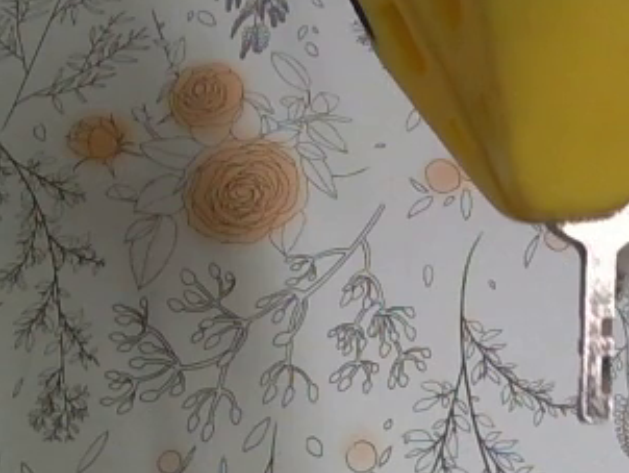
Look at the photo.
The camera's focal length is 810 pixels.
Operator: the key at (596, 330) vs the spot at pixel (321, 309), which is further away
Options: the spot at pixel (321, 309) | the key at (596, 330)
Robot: the spot at pixel (321, 309)
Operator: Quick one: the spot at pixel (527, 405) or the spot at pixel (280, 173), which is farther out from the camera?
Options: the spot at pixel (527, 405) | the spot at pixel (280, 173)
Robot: the spot at pixel (280, 173)
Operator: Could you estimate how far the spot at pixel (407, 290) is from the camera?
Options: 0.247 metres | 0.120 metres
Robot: 0.247 metres
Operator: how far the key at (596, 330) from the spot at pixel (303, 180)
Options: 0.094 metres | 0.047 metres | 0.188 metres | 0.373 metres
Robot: 0.188 metres
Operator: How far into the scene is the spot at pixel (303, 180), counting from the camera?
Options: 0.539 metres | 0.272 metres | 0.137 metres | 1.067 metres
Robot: 0.272 metres
